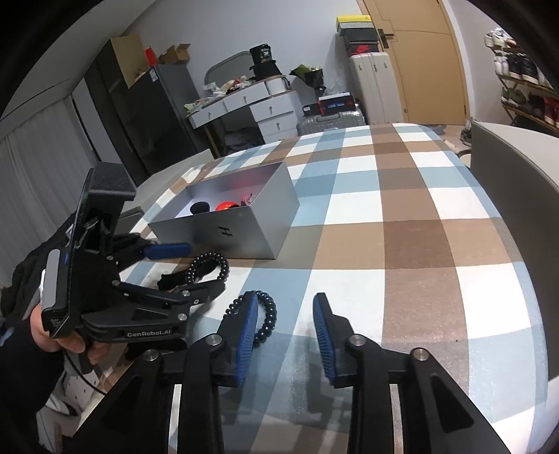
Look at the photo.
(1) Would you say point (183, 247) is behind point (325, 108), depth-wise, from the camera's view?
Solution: nope
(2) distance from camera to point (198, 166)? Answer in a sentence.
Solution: The camera sees point (198, 166) at a depth of 65.0 centimeters.
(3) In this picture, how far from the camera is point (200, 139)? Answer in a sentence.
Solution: Relative to the camera, point (200, 139) sits at a depth of 186.4 centimeters.
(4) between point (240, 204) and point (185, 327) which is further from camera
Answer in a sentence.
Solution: Given point (240, 204) and point (185, 327), the farther one from the lens is point (240, 204).
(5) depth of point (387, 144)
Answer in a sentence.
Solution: Looking through the camera, point (387, 144) is about 35.0 centimeters away.
